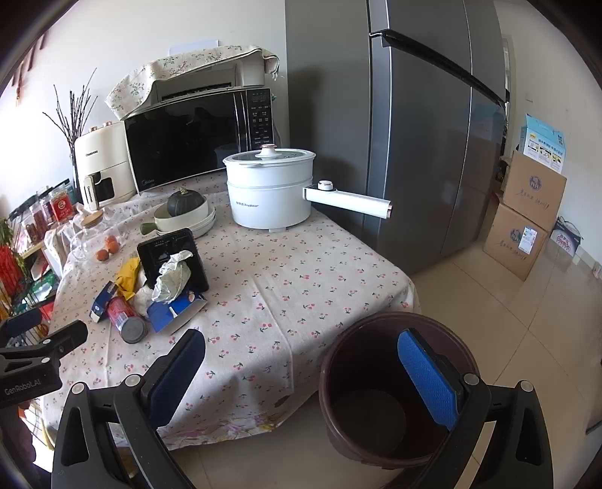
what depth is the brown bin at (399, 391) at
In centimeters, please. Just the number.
45.7
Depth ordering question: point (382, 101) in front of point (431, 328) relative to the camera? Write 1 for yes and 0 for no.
0
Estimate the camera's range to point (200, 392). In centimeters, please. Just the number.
24.5
